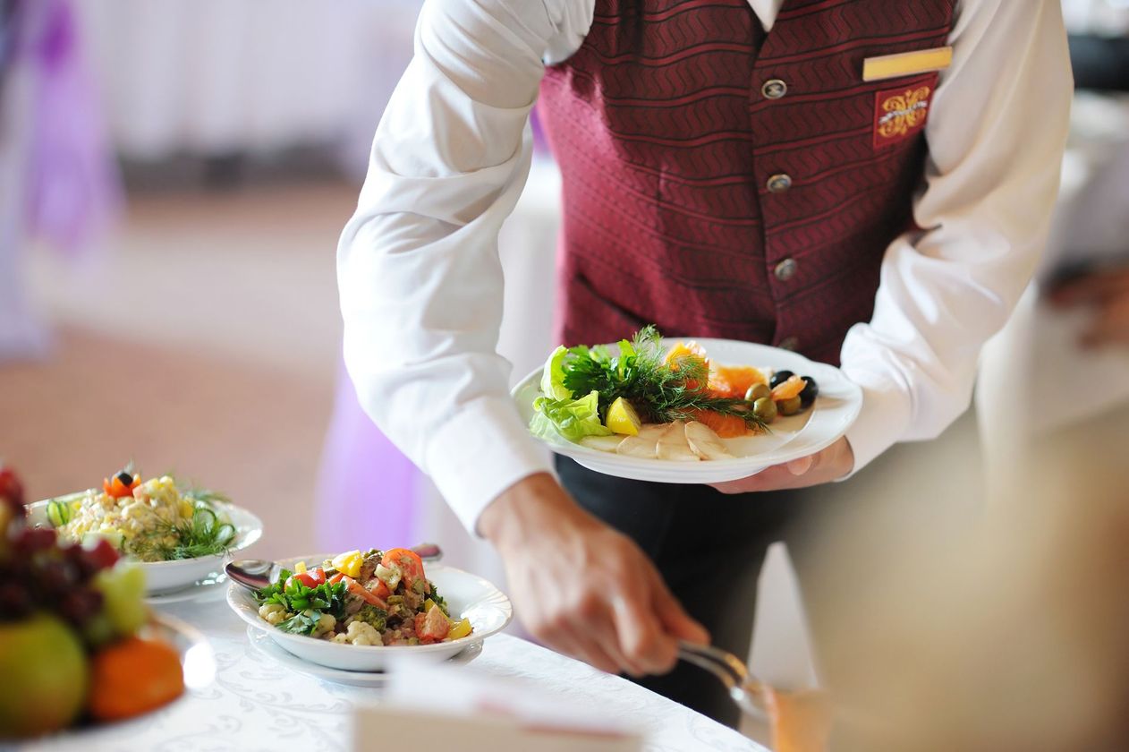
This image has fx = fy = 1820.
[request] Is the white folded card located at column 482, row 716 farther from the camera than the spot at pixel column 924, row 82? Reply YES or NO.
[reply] NO.
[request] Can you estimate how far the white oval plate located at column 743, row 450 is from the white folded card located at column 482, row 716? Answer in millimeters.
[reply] 488 millimeters.
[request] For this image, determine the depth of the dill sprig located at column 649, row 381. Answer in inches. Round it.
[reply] 64 inches.
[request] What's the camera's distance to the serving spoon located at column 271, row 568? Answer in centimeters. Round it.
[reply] 154 centimeters.
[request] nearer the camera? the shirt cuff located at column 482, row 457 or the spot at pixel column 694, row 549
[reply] The shirt cuff located at column 482, row 457.
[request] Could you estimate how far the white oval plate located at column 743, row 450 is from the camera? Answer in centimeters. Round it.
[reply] 159 centimeters.
